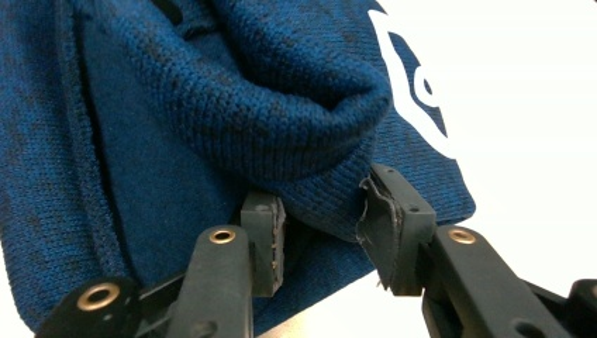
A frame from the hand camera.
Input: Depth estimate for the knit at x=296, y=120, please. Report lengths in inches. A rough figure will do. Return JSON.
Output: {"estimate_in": 3}
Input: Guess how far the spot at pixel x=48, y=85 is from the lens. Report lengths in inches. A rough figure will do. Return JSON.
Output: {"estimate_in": 5}
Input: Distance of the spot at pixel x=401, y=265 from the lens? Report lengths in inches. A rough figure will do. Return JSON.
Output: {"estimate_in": 3}
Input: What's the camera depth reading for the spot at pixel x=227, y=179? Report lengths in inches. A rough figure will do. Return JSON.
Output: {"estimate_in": 4}
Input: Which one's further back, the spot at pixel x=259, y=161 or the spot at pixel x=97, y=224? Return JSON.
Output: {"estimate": "spot at pixel x=97, y=224"}
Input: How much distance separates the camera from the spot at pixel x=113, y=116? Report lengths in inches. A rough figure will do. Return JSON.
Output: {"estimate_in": 4}
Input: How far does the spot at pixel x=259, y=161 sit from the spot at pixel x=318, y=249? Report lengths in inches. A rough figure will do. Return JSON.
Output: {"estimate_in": 2}
